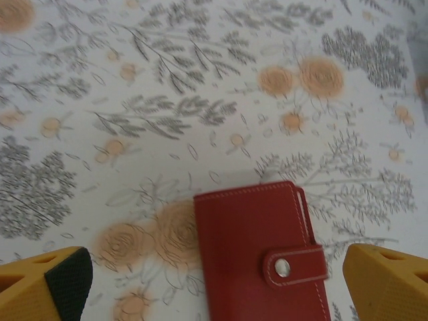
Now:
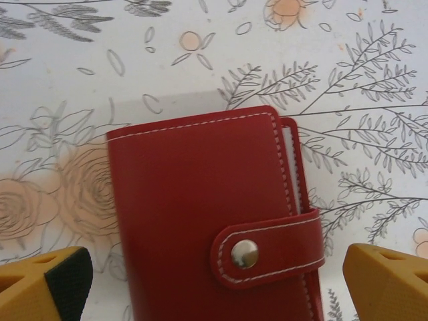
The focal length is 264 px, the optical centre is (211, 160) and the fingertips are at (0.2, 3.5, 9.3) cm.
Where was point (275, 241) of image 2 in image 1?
[298, 261]
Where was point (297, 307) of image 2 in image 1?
[314, 306]
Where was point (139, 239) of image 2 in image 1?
[218, 259]
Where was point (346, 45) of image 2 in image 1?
[328, 143]
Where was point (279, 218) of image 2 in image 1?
[299, 247]
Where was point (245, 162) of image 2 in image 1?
[279, 213]
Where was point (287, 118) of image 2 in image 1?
[298, 187]
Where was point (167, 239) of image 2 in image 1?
[236, 259]
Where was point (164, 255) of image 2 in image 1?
[235, 269]
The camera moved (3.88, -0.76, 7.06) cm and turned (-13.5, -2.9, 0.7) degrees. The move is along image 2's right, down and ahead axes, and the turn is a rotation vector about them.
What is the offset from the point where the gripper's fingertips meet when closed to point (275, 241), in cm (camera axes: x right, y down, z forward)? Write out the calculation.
Same point in image 1: (298, 261)
Lens distortion: small
Without the rotation = (298, 261) rotated by (13.5, 2.9, -0.7) degrees = (308, 194)
Shift in y = 194 − 241 = -47 px
Pixels from centre = 194 − 160 = 34 px
Depth = (focal length × move down − pixels from centre × move ahead) / shift = (264 × (-0.76) − 34 × 7.06) / (-47) = (-200.64 − 240.04) / (-47) = -440.68 / (-47) = 9.4 cm
Right of the camera = (x − centre x) × depth / focal length = (275 − 211) × 9.4 / 264 = 2.3 cm
Down from the camera = (y − centre y) × depth / focal length = (241 − 160) × 9.4 / 264 = 2.9 cm
Offset = (right, down, depth) − fingertips = (2.3, 2.9, 9.4) − (0.2, 3.5, 9.3) = (2.1, -0.6, 0.1) cm
Would closing now pinch that exact spot? maybe
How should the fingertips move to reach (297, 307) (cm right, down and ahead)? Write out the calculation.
Same point in image 1: (314, 306)
Lens distortion: small
Without the rotation = (314, 306) rotated by (13.5, 2.9, -0.7) degrees = (321, 234)
Shift in y = 234 − 307 = -73 px
Pixels from centre = 234 − 160 = 74 px
Depth = (focal length × move down − pixels from centre × move ahead) / shift = (264 × (-0.76) − 74 × 7.06) / (-73) = (-200.64 − 522.44) / (-73) = -723.08 / (-73) = 9.9 cm
Right of the camera = (x − centre x) × depth / focal length = (297 − 211) × 9.9 / 264 = 3.2 cm
Down from the camera = (y − centre y) × depth / focal length = (307 − 160) × 9.9 / 264 = 5.5 cm
Offset = (right, down, depth) − fingertips = (3.2, 5.5, 9.9) − (0.2, 3.5, 9.3) = (3.0, 2.0, 0.6) cm
Would closing now pinch that exact spot? no
